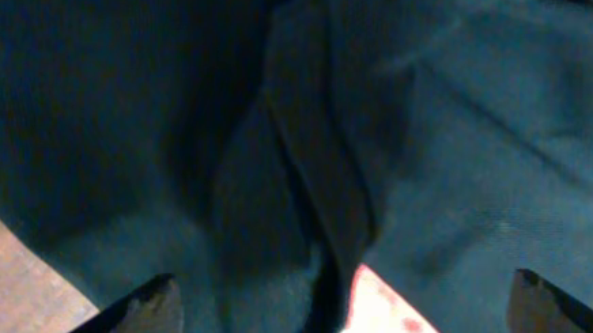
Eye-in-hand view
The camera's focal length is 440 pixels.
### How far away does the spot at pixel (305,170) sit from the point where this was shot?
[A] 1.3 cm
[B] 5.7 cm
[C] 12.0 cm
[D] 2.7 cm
C

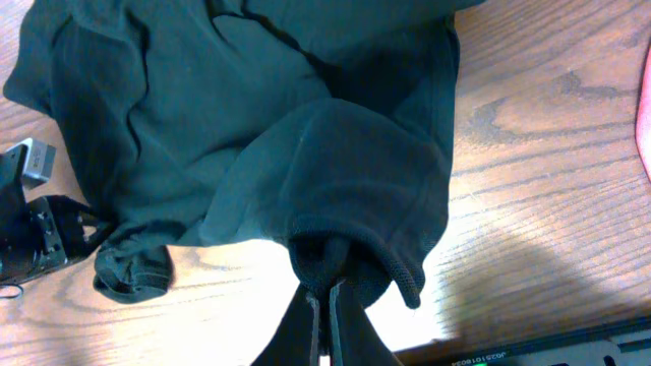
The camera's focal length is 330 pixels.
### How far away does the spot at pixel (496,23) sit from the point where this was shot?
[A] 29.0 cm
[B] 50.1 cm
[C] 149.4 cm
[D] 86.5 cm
A

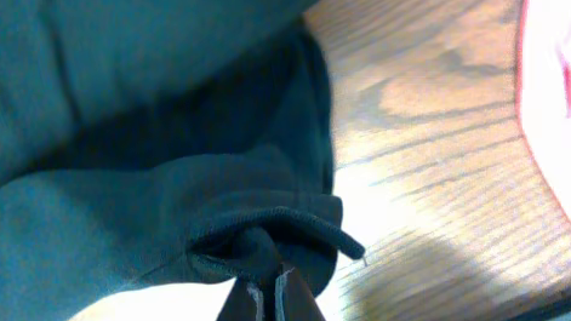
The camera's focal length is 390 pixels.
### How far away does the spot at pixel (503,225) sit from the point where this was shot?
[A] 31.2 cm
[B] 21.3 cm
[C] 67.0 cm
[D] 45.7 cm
A

